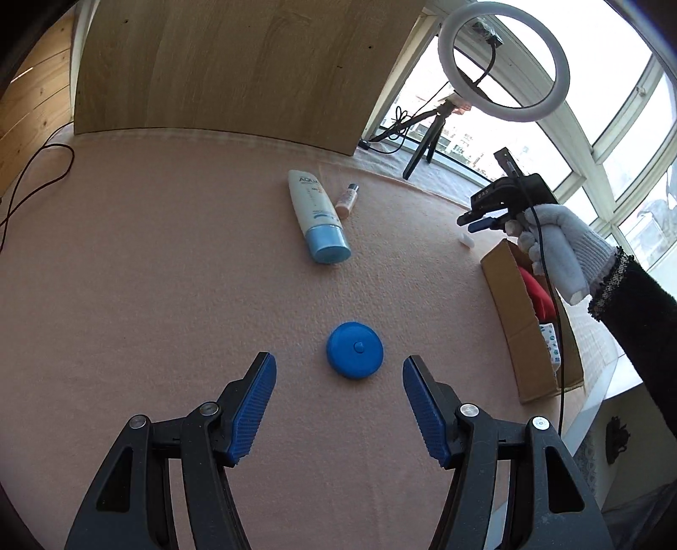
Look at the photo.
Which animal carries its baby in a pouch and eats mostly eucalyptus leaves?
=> The koala.
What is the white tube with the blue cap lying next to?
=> It's lying next to a small pinkish bottle.
Estimate the camera's range to the spot at pixel (x=460, y=385). I need it in cm. A rough figure will do.
=> 25 cm.
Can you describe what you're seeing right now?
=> I see a pinkish cloth-covered surface with a round blue object, a white and blue tube and a small bottle on it, while a gloved hand holds a black device over a cardboard box by some windows.
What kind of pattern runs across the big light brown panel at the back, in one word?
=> Woodgrain.
Tell me the distance from the viewpoint to the spot at pixel (x=505, y=235). I need it in cm. A rough figure will do.
=> About 56 cm.
